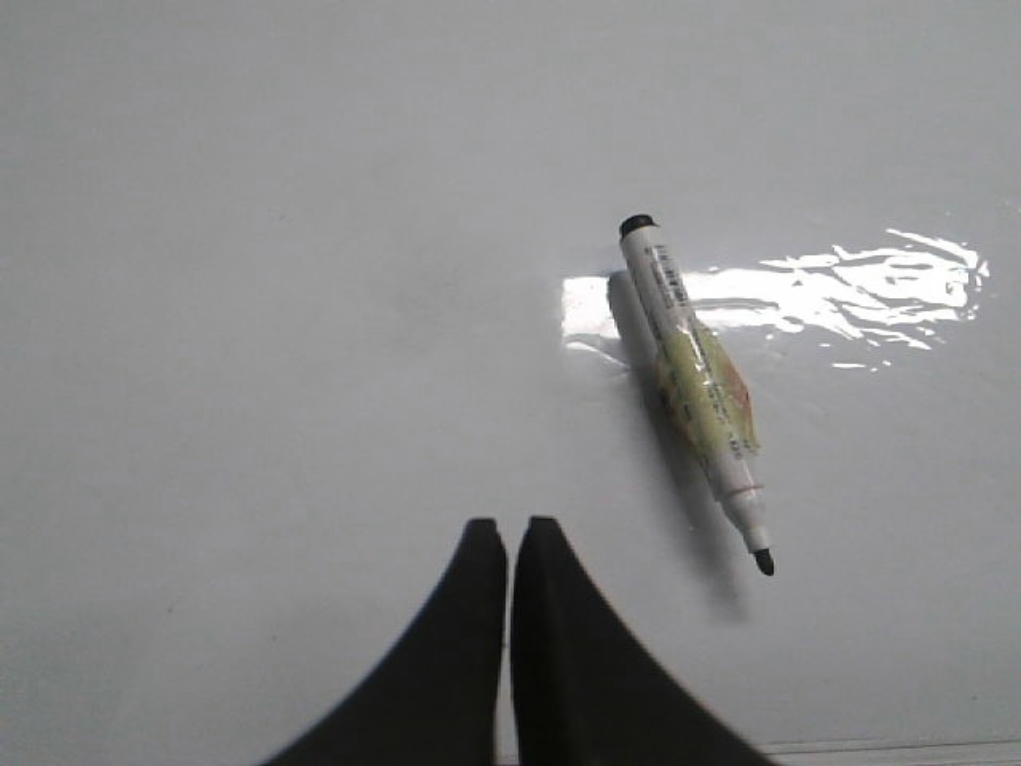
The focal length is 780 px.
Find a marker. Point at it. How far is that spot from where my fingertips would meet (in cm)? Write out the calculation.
Where the fingertips would meet: at (509, 575), depth ~ 11.6 cm
Marker: at (704, 390), depth ~ 25.8 cm
Ahead = object depth - fingertip depth = 25.8 - 11.6 = 14.2 cm
Right of the fingertips ~ 6.4 cm
Down from the fingertips ~ -2.0 cm
Total distance = sqrt(ahead**2 + right**2 + down**2) = sqrt(14.2**2 + 6.4**2 + (-2.0)**2) = 15.7 cm
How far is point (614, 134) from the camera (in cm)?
33.2
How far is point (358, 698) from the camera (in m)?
0.071
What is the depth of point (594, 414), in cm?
28.0
